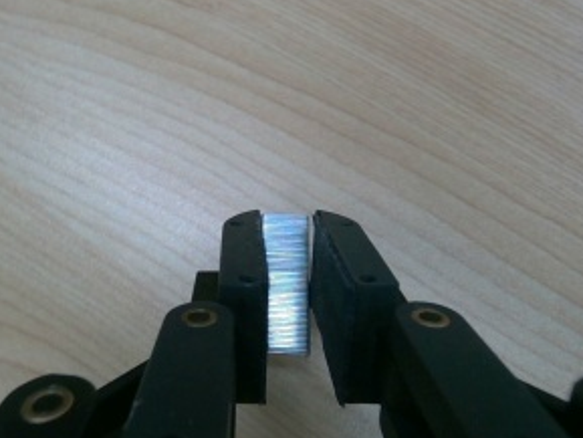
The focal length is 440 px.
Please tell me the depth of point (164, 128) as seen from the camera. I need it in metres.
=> Roughly 0.14 metres.
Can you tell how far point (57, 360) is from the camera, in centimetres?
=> Roughly 11 centimetres.
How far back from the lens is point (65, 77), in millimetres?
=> Roughly 141 millimetres.
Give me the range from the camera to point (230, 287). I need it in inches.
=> Roughly 3 inches.
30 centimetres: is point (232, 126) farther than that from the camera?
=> Nope.
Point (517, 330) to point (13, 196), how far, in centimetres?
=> Roughly 15 centimetres.
